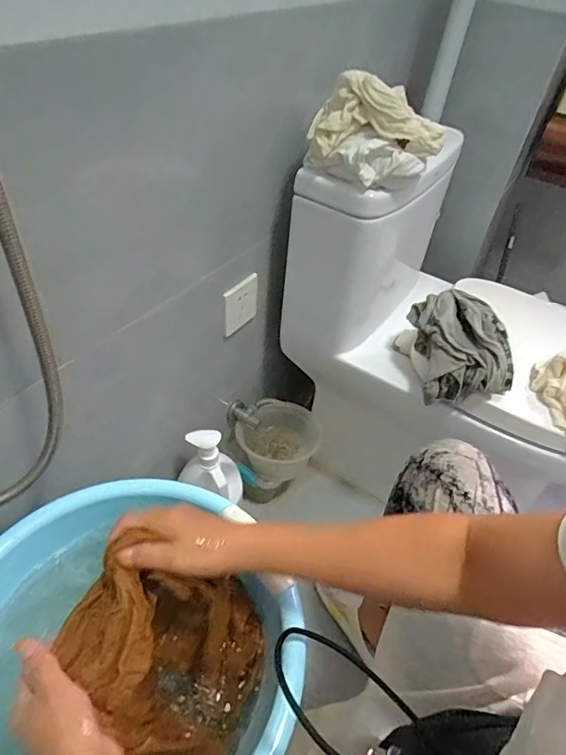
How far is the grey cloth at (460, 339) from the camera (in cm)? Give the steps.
Opposite edges: (392, 346), (510, 346)
Actual span ≈ 19.7 cm
Span in the image = 510 − 392 = 118 px
Focal length ≈ 470 px
Distance = focal length × actual span ÷ span in the image = 470 × 19.7 ÷ 118 = 78.5 cm
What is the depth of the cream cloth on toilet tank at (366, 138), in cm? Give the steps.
Opposite edges: (320, 107), (437, 154)
Actual span ≈ 16.7 cm
Span in the image = √((437 − 320)² + (154 − 107)²) = 126 px
Distance = focal length × actual span ÷ span in the image = 470 × 16.7 ÷ 126 = 62.3 cm
